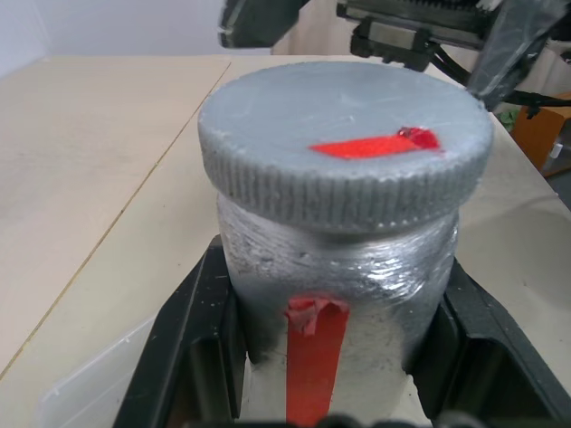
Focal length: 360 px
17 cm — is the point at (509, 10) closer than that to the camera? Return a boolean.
True
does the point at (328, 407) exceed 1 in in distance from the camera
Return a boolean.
True
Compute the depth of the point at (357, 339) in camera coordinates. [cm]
~6.1 cm.
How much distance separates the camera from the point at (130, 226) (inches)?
~12.3 in.
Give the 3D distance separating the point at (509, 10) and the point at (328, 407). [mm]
~95 mm.
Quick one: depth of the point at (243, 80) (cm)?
~6.9 cm.
